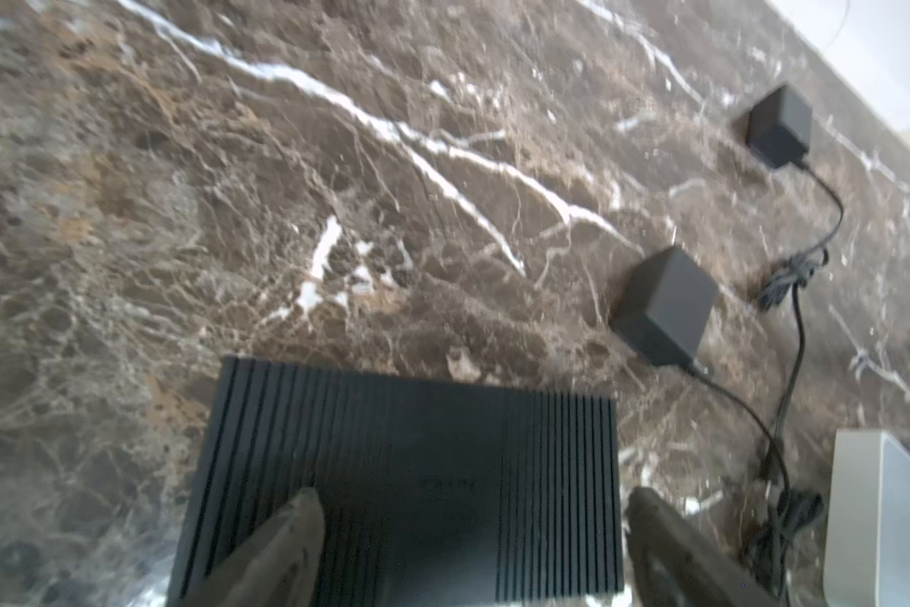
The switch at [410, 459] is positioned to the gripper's left.
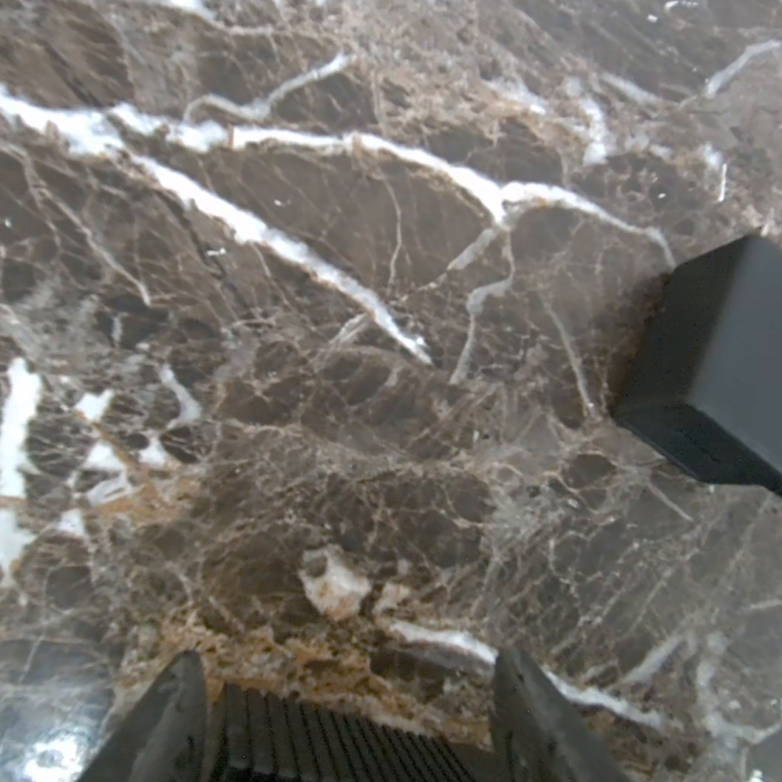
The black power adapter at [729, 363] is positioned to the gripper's right.
